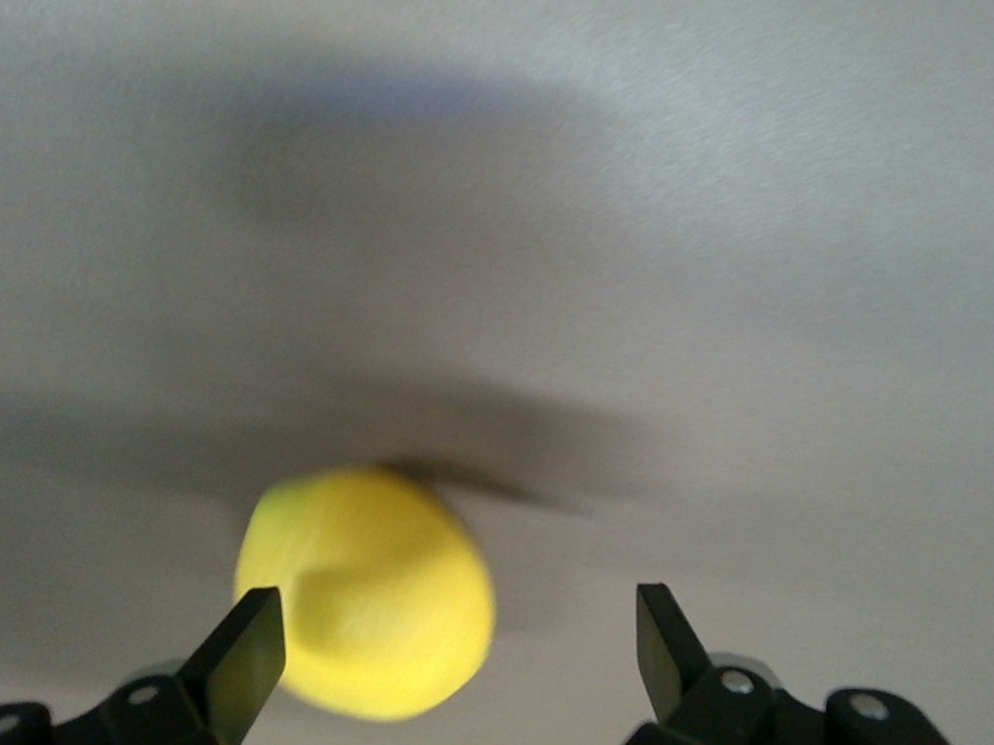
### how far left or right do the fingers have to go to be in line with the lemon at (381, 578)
0.9 in to the left.

